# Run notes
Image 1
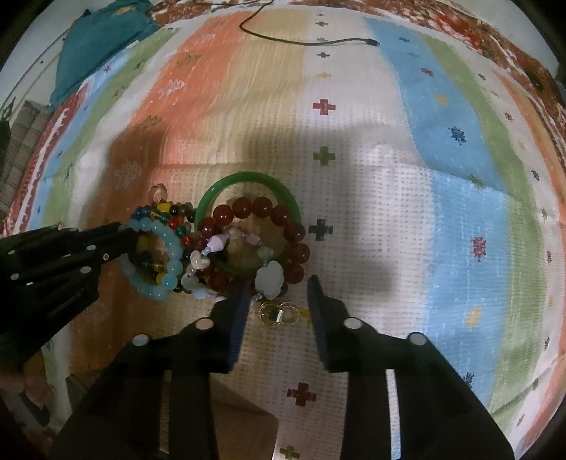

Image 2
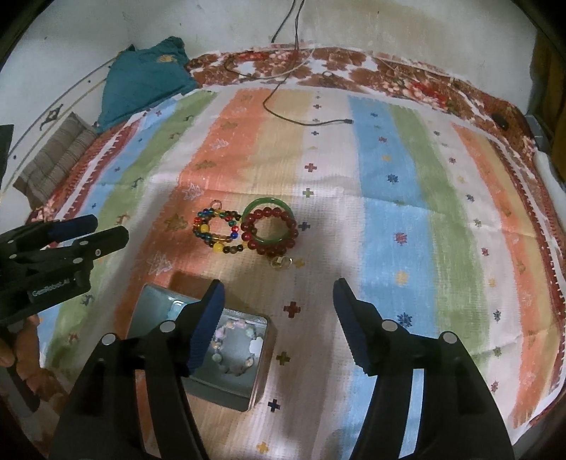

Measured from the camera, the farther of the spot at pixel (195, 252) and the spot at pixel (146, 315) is the spot at pixel (195, 252).
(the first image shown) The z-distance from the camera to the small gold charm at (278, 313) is 13.3 centimeters.
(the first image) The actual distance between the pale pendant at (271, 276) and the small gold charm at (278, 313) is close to 2.7 centimeters.
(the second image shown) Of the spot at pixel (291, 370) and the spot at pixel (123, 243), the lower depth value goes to the spot at pixel (123, 243).
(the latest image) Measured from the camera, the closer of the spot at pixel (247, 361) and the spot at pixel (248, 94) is the spot at pixel (247, 361).
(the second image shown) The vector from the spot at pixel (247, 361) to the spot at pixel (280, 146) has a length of 35.6 centimeters.
